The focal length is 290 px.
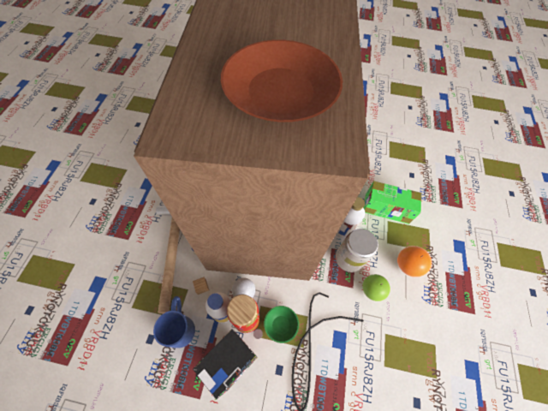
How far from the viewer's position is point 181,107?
0.368 metres

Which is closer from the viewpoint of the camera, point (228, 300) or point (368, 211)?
point (228, 300)

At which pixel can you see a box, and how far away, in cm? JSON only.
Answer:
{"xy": [392, 202], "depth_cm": 77.2}

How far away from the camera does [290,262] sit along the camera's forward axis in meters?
0.620

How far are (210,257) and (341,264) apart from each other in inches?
12.92

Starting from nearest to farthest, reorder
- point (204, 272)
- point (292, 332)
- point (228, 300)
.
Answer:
point (228, 300) < point (292, 332) < point (204, 272)

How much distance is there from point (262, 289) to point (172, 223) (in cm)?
29.7

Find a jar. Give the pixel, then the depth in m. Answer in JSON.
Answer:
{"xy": [356, 250], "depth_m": 0.650}

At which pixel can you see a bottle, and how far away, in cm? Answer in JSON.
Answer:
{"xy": [217, 306], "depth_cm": 56.7}

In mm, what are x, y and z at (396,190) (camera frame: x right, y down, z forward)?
(333, -41, 790)

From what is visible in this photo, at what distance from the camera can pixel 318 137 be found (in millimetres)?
351

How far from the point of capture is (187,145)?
339mm

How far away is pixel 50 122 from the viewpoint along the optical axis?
961mm

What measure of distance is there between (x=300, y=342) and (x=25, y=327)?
0.636 meters

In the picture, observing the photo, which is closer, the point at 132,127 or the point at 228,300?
the point at 228,300

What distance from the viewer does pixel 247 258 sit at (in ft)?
2.042

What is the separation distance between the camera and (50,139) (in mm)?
929

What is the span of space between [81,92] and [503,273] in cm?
144.3

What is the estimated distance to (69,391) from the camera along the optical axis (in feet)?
2.010

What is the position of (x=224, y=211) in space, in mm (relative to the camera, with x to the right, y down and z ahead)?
(-74, 10, 434)
